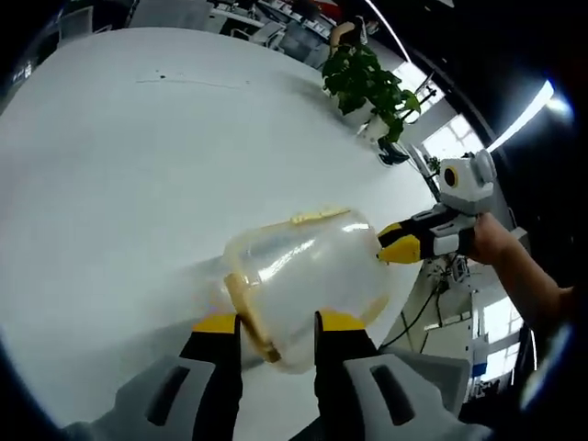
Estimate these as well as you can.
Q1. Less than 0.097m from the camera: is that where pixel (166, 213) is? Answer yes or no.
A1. no

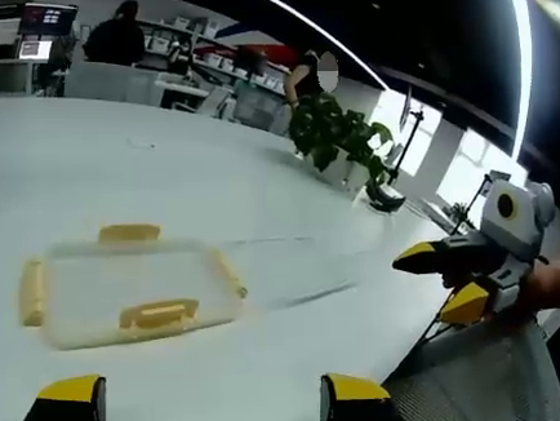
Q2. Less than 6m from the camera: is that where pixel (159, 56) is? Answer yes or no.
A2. yes

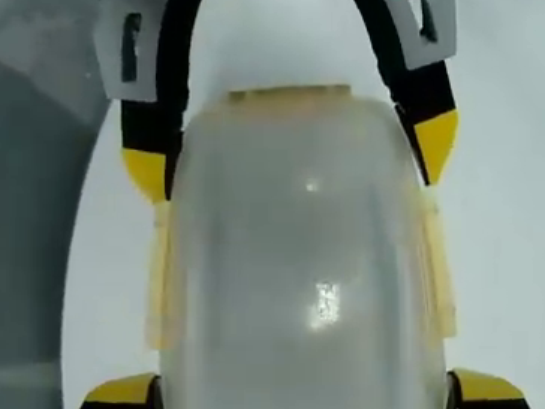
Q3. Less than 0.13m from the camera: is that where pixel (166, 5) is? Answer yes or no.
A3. yes

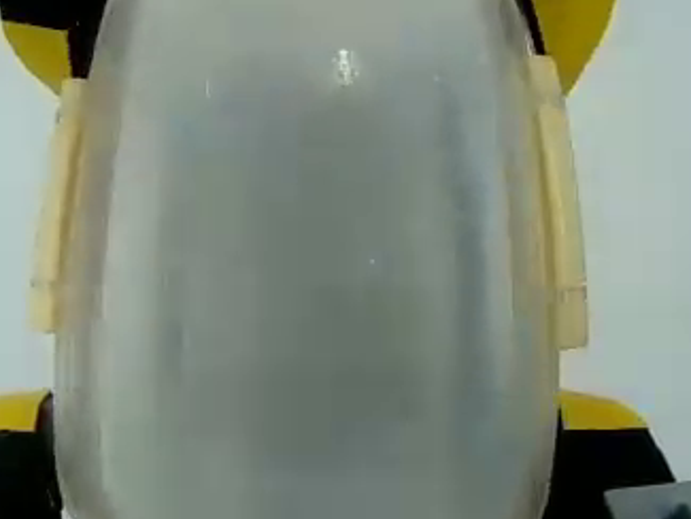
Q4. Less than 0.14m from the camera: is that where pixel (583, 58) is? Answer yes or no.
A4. yes

